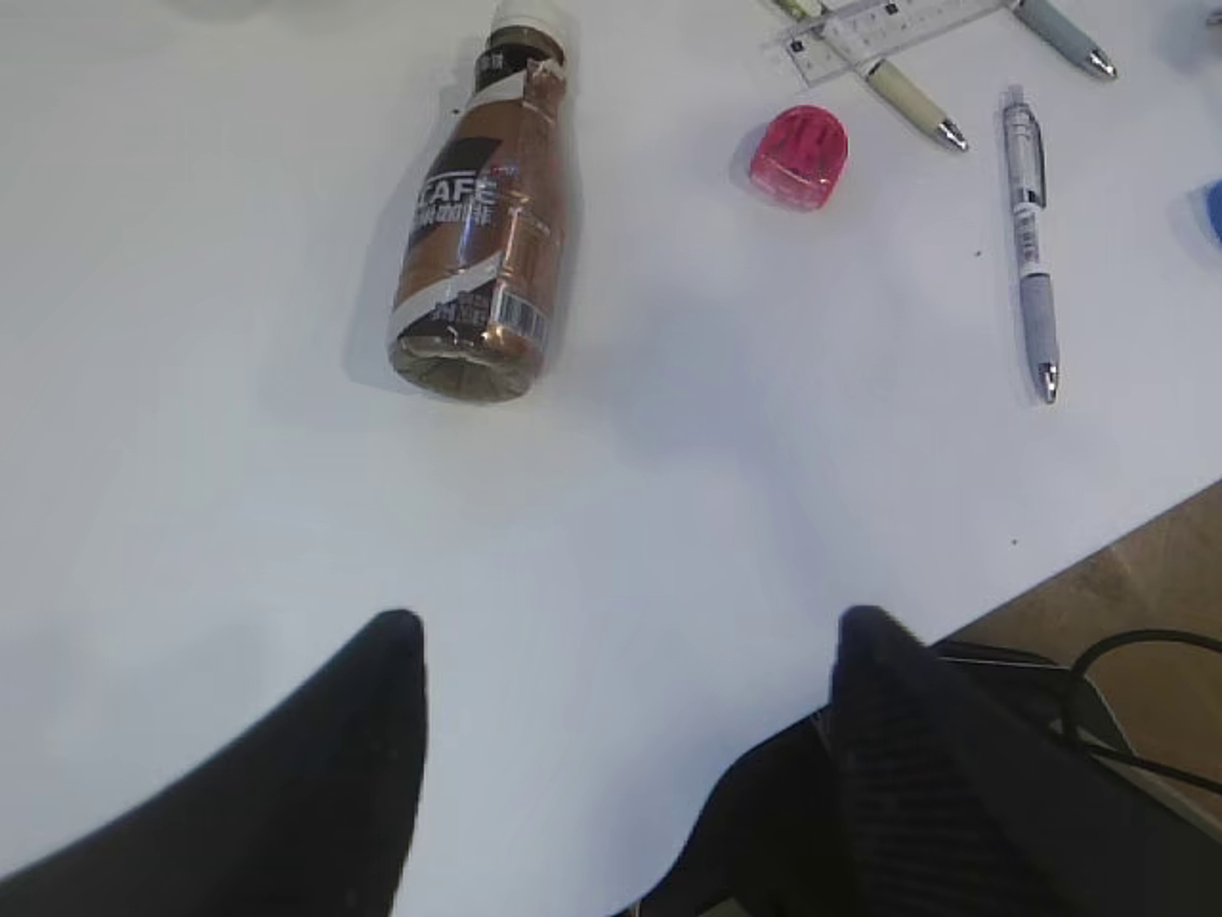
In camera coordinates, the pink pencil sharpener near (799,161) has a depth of 40 cm.
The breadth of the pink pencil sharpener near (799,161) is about 4 cm.
